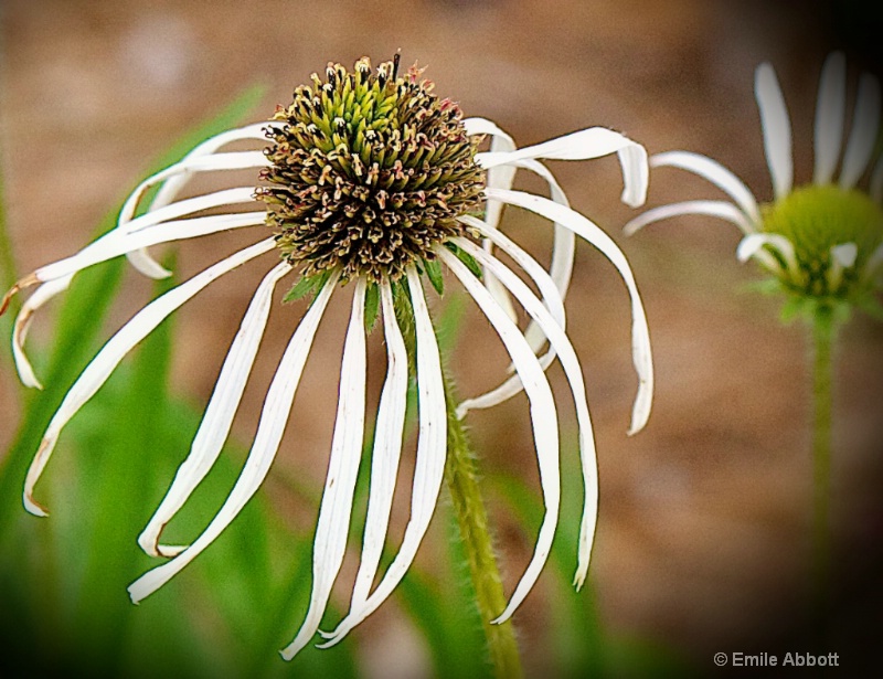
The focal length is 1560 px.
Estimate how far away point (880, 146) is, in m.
0.274
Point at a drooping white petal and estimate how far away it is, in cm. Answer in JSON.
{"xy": [337, 473], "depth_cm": 17.4}
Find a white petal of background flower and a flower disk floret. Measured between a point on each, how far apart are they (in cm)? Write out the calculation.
White petal of background flower: pixel (775, 129), depth: about 27.0 cm
Flower disk floret: pixel (368, 173), depth: about 19.2 cm
Gap in the image plane: about 6.9 cm
Depth gap = 27.0 - 19.2 = 7.8 cm
Distance = sqrt(gap in the image plane^2 + depth gap^2) = sqrt(6.9^2 + 7.8^2) = 10.4 cm
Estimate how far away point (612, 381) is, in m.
0.392
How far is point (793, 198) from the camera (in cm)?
27.3
